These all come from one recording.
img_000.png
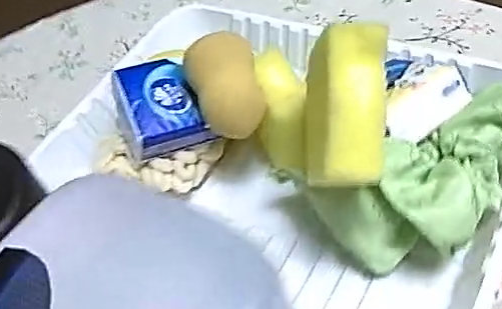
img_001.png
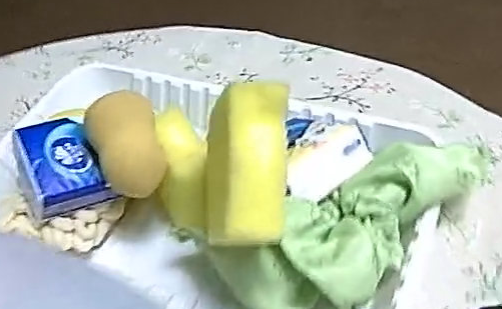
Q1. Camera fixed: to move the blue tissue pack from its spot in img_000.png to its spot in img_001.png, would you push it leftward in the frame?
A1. yes

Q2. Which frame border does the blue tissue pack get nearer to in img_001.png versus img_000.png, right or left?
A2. left

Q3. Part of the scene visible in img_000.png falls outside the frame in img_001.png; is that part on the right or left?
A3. left

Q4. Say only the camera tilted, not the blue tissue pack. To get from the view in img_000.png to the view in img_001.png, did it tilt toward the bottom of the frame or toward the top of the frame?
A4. toward the top of the frame

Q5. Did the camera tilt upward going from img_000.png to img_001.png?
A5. yes

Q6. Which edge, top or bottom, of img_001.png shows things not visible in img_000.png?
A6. top

